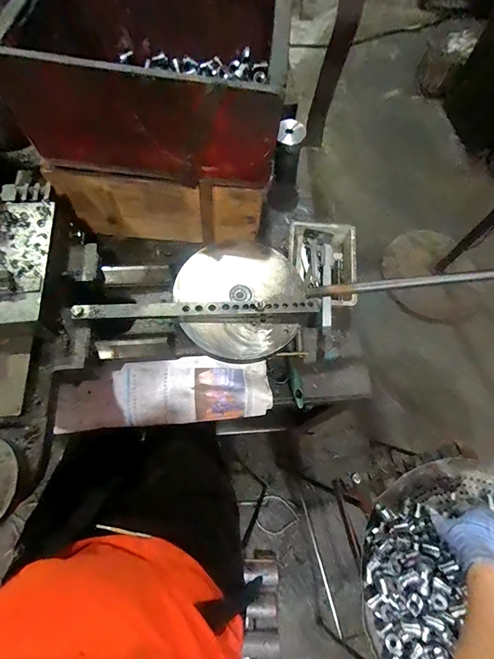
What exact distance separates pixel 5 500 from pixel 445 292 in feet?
4.731

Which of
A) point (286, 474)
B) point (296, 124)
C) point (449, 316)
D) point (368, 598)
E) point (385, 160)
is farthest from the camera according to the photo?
point (385, 160)

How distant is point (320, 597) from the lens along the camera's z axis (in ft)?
3.478

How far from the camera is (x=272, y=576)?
1.891ft

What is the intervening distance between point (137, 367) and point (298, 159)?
1.816 ft

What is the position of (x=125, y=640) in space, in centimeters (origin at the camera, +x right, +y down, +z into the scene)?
(-8.9, 22.7, 25.1)

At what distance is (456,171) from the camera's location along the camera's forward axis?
1853 mm

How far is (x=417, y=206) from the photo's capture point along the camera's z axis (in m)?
1.997

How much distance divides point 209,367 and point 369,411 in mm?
1042

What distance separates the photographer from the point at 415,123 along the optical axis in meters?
1.911

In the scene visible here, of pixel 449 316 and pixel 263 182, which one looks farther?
pixel 449 316

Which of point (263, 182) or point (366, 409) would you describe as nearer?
point (263, 182)

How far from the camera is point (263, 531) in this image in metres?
1.128

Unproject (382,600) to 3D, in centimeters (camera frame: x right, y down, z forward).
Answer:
(20.5, 40.8, 51.7)

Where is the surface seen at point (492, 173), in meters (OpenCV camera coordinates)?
(1.238, -0.784, 1.727)

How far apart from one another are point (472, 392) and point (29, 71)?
1550mm

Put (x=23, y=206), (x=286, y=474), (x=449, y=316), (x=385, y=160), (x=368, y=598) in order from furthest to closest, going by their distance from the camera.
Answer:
(x=385, y=160) → (x=449, y=316) → (x=286, y=474) → (x=368, y=598) → (x=23, y=206)

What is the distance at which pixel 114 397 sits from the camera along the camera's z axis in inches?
21.66

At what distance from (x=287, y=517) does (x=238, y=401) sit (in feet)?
2.550

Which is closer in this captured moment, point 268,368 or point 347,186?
point 268,368

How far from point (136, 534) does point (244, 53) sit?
0.757m

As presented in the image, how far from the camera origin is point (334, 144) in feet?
6.677

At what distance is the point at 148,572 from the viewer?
1.346ft
